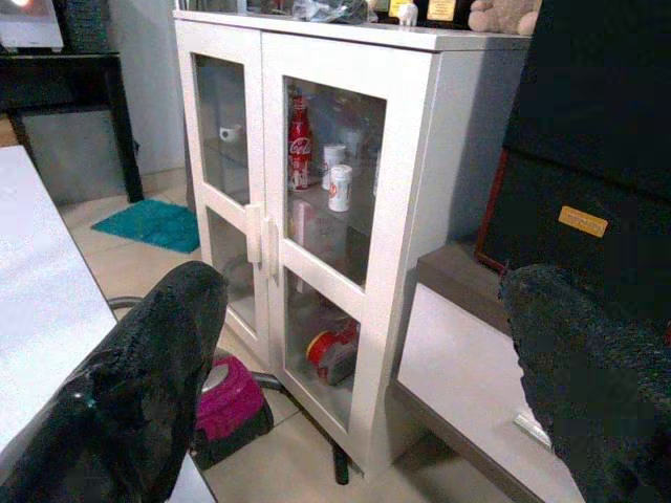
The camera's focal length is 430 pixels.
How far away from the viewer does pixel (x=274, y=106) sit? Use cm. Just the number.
74.6
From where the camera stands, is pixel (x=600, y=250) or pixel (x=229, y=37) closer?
pixel (x=600, y=250)
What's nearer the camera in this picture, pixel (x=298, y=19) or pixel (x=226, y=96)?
pixel (x=298, y=19)
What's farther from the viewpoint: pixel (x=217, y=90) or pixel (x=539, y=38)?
pixel (x=217, y=90)
